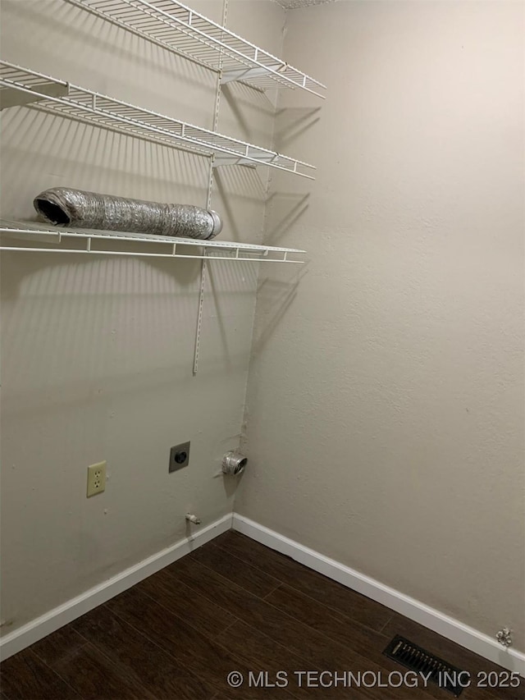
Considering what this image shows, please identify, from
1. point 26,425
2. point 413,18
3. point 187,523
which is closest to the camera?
point 26,425

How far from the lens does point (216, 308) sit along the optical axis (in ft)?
6.58

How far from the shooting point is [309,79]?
174 cm

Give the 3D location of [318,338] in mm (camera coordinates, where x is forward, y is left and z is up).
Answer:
(2027, -207, 42)

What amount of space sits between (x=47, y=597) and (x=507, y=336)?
1.56 metres

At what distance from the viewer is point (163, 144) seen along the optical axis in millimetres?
1669

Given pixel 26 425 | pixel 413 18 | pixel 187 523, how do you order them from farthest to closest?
pixel 187 523, pixel 413 18, pixel 26 425

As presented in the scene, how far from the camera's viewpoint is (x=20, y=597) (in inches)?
60.5

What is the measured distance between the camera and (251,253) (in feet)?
7.01

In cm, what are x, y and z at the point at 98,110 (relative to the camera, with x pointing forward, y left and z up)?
(112, 33, 49)

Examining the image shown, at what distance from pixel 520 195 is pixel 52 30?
1.32 m

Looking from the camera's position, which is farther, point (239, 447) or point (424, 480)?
point (239, 447)

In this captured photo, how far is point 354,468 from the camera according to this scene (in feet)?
6.52

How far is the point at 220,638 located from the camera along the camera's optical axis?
66.1 inches

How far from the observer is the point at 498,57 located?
5.24 ft

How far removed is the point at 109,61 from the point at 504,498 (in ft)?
5.55

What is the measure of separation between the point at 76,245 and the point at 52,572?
3.11ft

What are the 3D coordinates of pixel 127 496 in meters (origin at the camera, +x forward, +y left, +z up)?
(1.81, 0.44, -0.48)

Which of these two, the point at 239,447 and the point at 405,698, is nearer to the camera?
the point at 405,698

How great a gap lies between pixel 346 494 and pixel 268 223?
1.07 meters

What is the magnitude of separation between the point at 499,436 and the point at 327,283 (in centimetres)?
77

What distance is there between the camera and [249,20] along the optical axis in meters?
1.86
